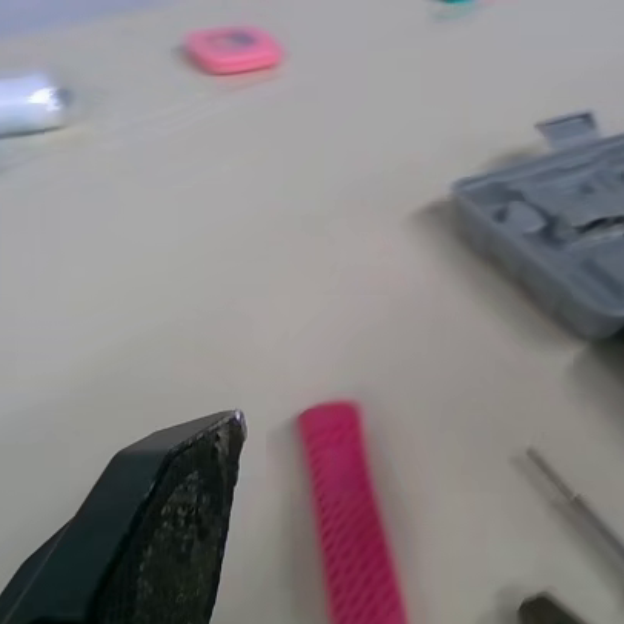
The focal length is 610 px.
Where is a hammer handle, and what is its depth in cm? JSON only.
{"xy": [354, 547], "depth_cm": 18.6}
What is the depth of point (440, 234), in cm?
32.0
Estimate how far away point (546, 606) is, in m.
0.174
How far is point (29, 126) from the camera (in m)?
0.378
